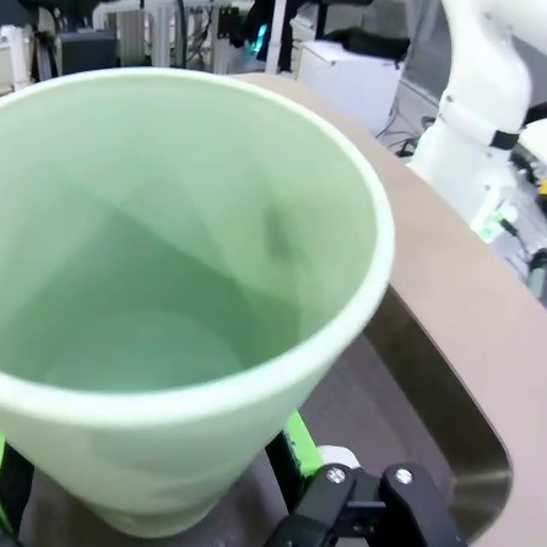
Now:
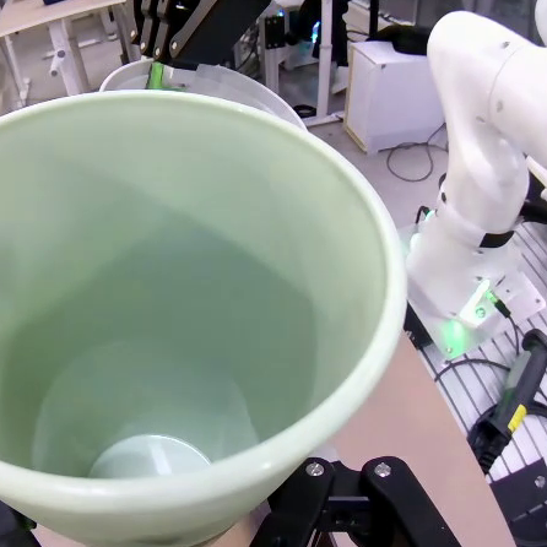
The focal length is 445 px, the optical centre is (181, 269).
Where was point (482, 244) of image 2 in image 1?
[492, 143]
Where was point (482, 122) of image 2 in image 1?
[489, 19]
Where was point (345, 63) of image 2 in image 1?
[288, 68]
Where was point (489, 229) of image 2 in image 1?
[499, 126]
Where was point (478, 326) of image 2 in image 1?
[488, 244]
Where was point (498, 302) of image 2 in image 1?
[503, 221]
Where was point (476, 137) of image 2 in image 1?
[483, 34]
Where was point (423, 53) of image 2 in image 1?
[373, 54]
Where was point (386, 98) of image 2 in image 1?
[334, 96]
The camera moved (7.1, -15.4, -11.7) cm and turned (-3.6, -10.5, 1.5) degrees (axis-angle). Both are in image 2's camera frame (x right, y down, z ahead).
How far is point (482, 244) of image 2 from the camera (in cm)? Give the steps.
In image 1: (492, 143)
Lens distortion: too large to triangulate
Depth by eye ≈ 46.0 cm
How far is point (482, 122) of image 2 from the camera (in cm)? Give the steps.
In image 1: (489, 19)
Lens distortion: too large to triangulate
Depth by eye ≈ 39.3 cm
